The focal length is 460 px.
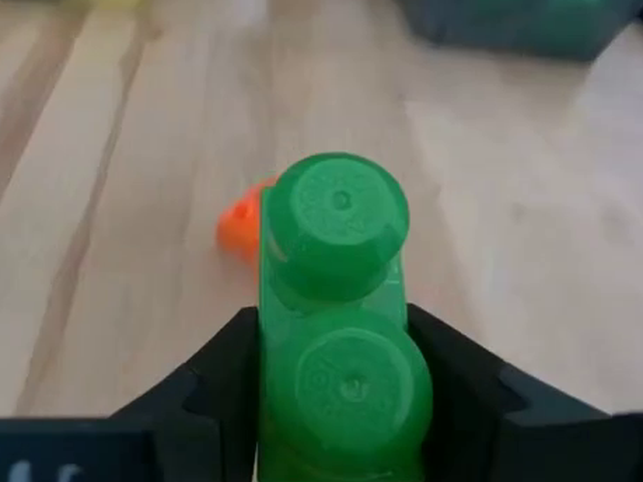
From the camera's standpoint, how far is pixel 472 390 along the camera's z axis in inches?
2.67

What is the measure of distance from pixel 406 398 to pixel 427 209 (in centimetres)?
20.3

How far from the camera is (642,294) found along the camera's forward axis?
0.25 meters

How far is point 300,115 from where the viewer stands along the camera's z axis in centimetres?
29.6

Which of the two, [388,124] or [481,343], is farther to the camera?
[388,124]

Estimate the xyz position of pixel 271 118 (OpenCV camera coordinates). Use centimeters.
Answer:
(-3.3, -7.8, 28.8)

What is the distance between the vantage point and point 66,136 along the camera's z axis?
242mm

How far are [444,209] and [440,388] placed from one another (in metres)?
0.20

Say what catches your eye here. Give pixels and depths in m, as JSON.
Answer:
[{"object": "green two-stud block", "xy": [339, 329], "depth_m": 0.071}]

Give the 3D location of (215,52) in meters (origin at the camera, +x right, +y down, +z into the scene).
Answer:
(-0.078, -0.137, 0.325)

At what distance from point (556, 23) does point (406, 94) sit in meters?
0.15

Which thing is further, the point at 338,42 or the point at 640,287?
the point at 338,42

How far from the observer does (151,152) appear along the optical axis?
0.25m

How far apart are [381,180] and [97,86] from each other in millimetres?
260

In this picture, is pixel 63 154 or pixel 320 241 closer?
pixel 320 241

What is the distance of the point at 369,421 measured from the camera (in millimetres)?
67

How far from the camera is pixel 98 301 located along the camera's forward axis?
184 millimetres

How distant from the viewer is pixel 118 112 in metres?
0.26
